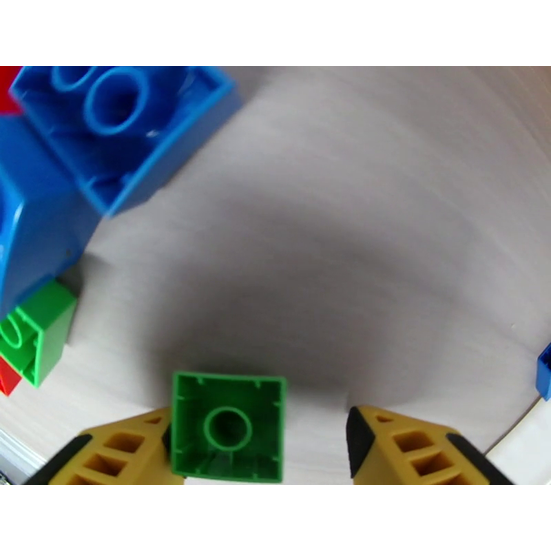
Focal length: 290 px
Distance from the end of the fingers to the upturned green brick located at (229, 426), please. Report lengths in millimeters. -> roughly 21 mm
